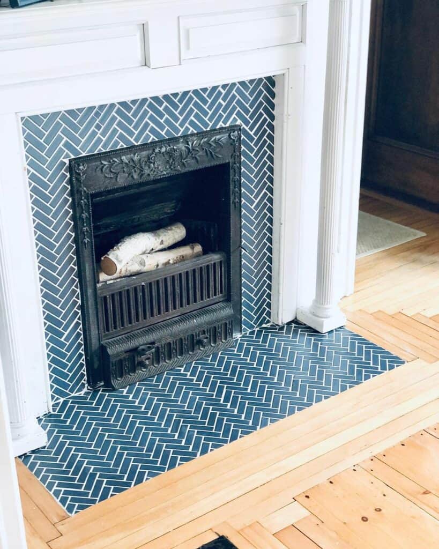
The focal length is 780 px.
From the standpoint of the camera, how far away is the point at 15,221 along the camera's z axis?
10.2ft

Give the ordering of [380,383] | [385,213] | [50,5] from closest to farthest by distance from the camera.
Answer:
[50,5], [380,383], [385,213]

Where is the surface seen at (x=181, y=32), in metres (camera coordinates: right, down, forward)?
(-0.16, -1.02, 3.29)

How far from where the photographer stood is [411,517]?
2.84 m

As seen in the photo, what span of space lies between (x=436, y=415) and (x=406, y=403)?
5.9 inches

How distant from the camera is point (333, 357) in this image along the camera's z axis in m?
3.87

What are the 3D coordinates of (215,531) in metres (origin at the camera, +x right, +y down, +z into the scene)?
(-0.01, 0.92, 2.79)

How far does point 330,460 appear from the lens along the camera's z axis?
3.15 metres

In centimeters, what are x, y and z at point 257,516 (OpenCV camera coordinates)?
(14, 89, 286)

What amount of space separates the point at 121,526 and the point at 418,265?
273 centimetres

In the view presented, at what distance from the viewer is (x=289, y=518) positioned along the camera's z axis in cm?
284

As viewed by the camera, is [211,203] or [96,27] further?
[211,203]

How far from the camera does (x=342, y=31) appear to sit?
140 inches

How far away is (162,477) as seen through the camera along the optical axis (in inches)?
121

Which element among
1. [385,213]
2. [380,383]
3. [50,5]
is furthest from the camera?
[385,213]

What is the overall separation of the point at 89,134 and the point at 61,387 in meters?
1.15

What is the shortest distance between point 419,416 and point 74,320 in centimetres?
158

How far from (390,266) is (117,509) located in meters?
2.56

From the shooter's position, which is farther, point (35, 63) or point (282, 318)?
point (282, 318)

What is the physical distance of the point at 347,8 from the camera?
3.53m

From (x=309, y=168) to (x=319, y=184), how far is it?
0.11 m

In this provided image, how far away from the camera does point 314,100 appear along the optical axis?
3822mm

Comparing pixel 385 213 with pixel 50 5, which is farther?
pixel 385 213
